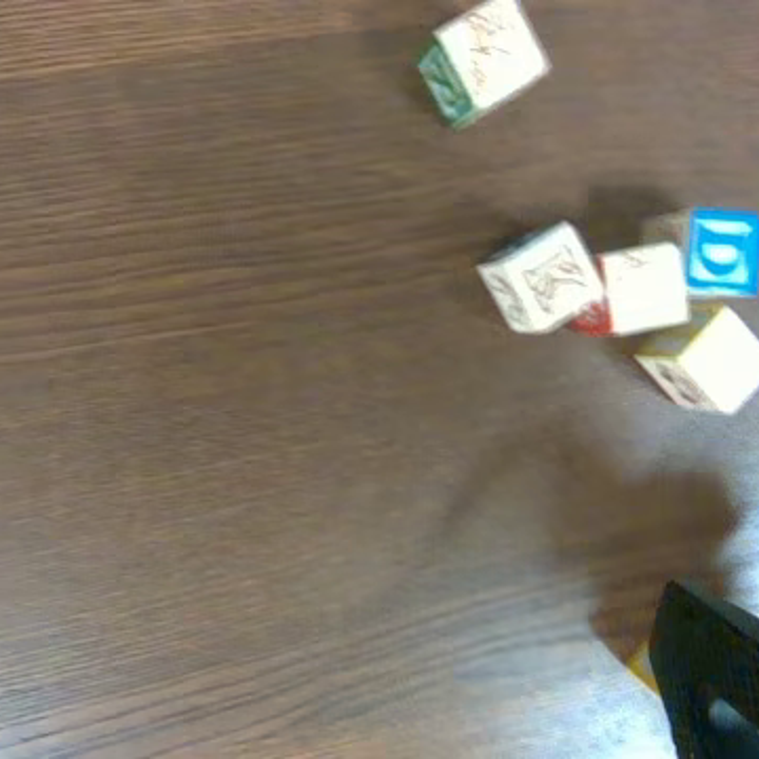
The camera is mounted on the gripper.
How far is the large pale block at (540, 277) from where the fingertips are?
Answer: 192 millimeters
